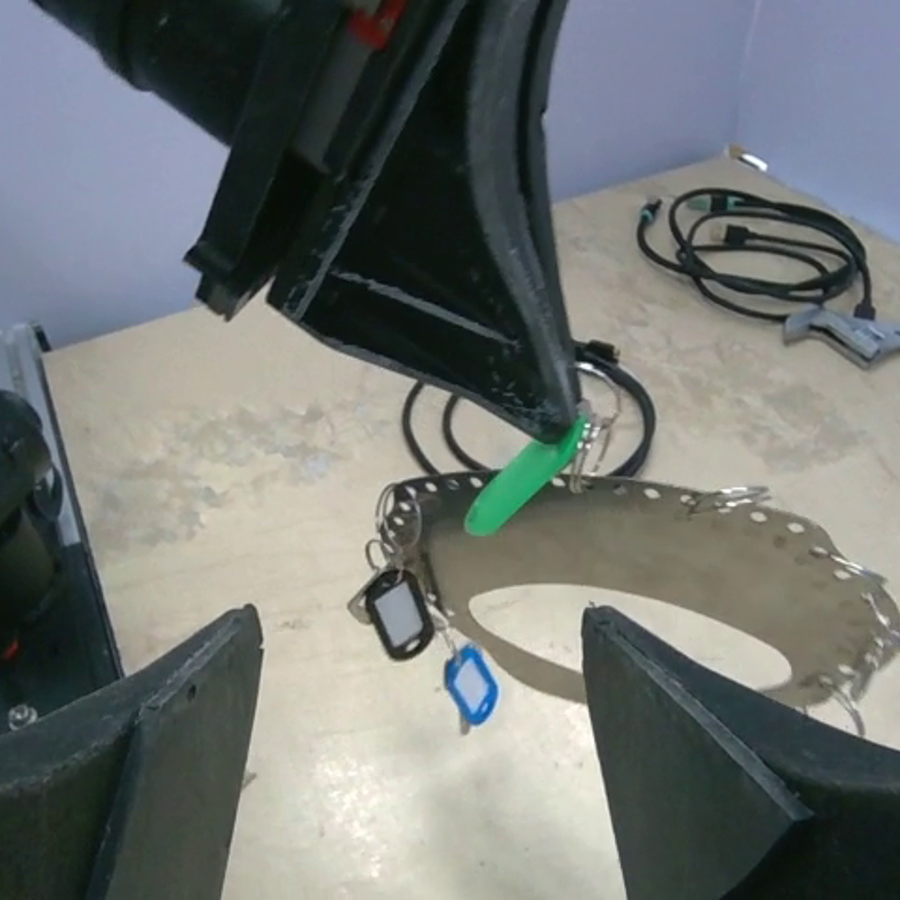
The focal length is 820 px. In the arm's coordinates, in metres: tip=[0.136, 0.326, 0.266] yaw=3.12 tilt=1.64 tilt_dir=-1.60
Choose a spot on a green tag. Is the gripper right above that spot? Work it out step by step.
Green tag: at (542, 460)
Going straight down, the gripper lands: below the image
Offset right in the image ≈ 0.030 m
Offset up in the image ≈ 0.076 m
Image right, in the arm's axes = (cos(yaw), sin(yaw)) = (cos(3.12), sin(3.12)) = (-1.000, 0.022)
Image up, in the arm's axes = (-sin(yaw), cos(yaw)) = (-0.022, -1.000)
Move = offset right × image right + offset up × image up = 0.030 × (-1.000, 0.022) + 0.076 × (-0.022, -1.000) = (-0.032, -0.075) m
Goal = tip + move = (0.136, 0.326) + (-0.032, -0.075) = (0.104, 0.251) m
Distance to move = √((-0.032)² + (-0.075)²) = 0.082 m
Lined up (within 0.02 m)? 0.082 ≥ 0.02, so no
